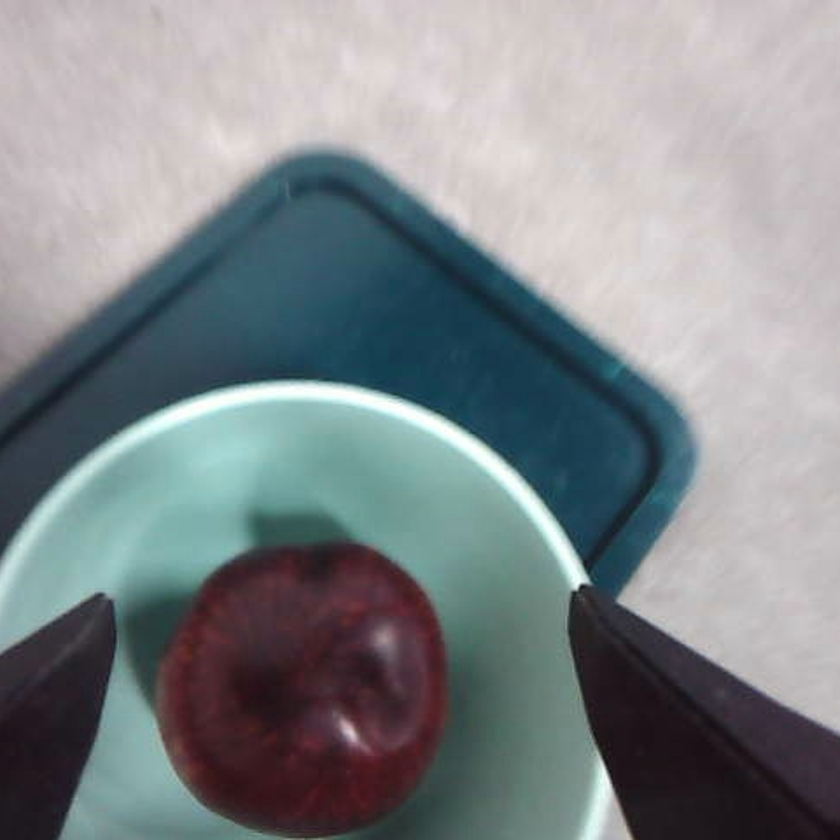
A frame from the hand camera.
Range to the teal bowl located at (x=473, y=490)? No need to be exact.
180 millimeters.
Relative to the hand, does the teal bowl located at (x=473, y=490) fall on the left or right?
Right.
up or down, gripper frame, gripper line to the dark maroon plum located at (x=303, y=686), how far
No need to be exact.
27 millimeters down.
How far forward until the jaws are level with the dark maroon plum located at (x=303, y=686)? No need to be exact.
16 millimeters.
